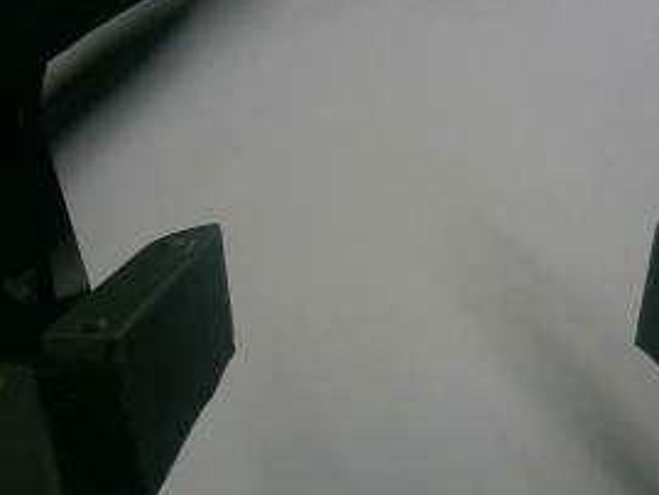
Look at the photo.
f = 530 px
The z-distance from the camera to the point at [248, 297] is 21 cm.
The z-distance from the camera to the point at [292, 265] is 21 cm.
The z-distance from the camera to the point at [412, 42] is 25 cm.
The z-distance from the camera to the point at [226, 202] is 25 cm.
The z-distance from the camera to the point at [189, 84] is 33 cm.
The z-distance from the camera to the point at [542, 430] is 14 cm.
